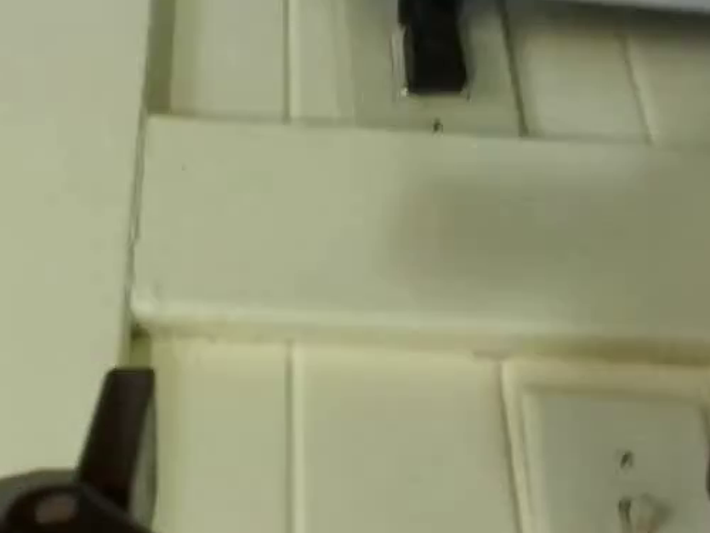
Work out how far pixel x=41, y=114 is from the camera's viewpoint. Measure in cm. 48 centimeters.
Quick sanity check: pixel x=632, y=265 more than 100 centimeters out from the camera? No.
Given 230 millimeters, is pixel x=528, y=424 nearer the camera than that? No.
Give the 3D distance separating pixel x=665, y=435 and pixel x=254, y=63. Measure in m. 0.27 meters.
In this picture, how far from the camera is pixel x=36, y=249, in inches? 17 inches.
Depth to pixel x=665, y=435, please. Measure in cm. 43 centimeters.
